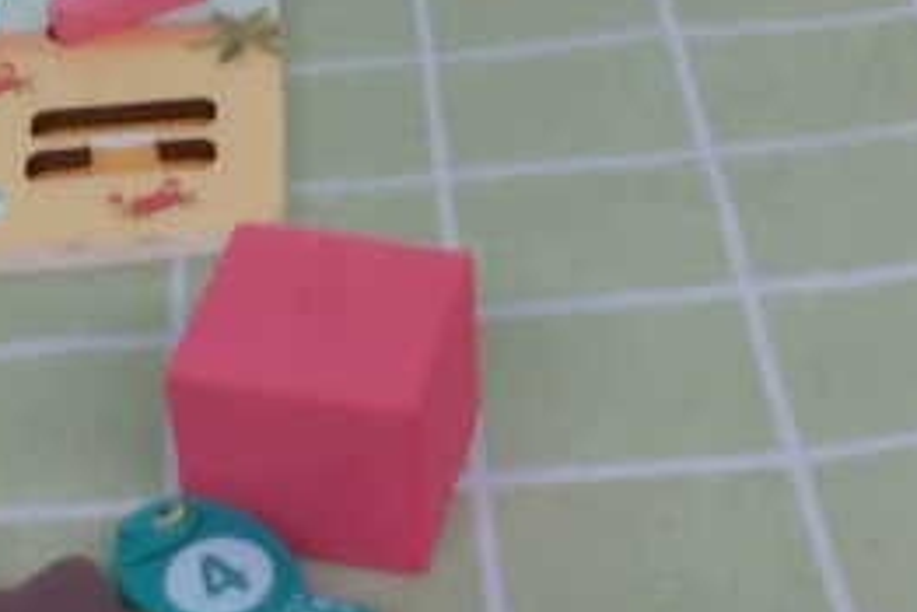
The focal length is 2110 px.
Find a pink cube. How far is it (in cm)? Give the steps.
Position in the image: (327, 365)
Opposite edges: (297, 549), (348, 235)
Apparent size = √((348 - 297)² + (549 - 235)²) = 318 px
True size ≈ 4.9 cm
Distance = focal length · true size / apparent size = 2110 · 4.9 / 318 = 32.5 cm
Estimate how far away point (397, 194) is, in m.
0.401
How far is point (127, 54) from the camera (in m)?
0.433
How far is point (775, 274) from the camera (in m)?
0.376
